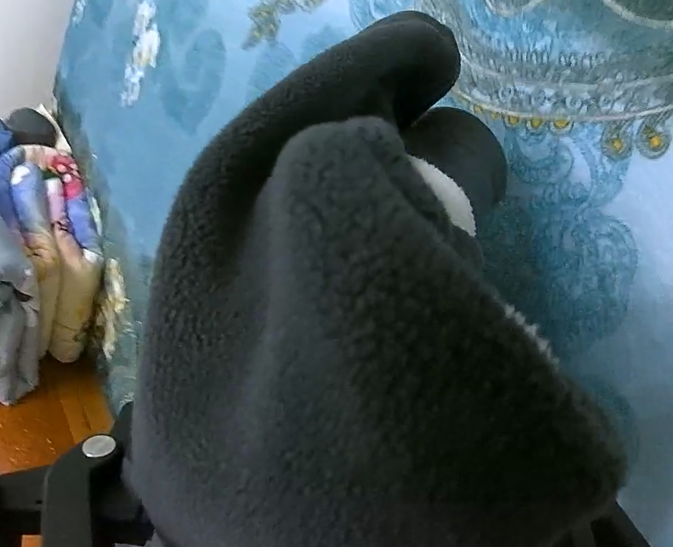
Q: Estimate the true distance between the spot at pixel 39,417 and the spot at pixel 534,97. (in cm)
A: Close to 110 cm.
Q: Relative to the spot at pixel 598,188, how far back does the spot at pixel 90,330 sit? (in cm)
A: Around 71 cm deeper.
Q: I want to know how far the spot at pixel 173,25 is from the camera. (in cm)
A: 53 cm from the camera.
Q: Can you estimate how far the spot at pixel 18,216 is from the spot at pixel 543,30? (in cm)
A: Approximately 99 cm.
Q: Camera-to-spot at pixel 39,417 range? (in cm)
A: Somewhere near 82 cm.
Q: Report the depth value at the spot at pixel 534,97. (in cm)
A: 24 cm.
Q: Relative to the camera, is the spot at pixel 18,216 farther off than the spot at pixel 543,30? Answer yes or no.
A: yes
